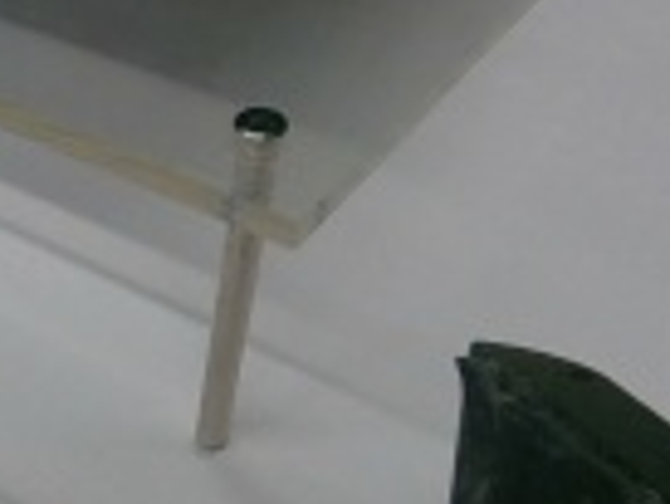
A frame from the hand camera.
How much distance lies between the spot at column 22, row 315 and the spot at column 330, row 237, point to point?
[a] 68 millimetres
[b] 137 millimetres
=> a
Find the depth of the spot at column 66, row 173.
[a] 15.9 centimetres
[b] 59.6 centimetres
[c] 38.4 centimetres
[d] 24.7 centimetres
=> d
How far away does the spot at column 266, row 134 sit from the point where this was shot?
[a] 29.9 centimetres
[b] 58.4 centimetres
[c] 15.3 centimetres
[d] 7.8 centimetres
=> c
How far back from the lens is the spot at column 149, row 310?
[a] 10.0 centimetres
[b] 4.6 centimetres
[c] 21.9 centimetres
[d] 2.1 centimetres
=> c
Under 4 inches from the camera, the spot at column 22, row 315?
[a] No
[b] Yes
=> a
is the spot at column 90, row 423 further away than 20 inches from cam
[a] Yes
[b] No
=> b
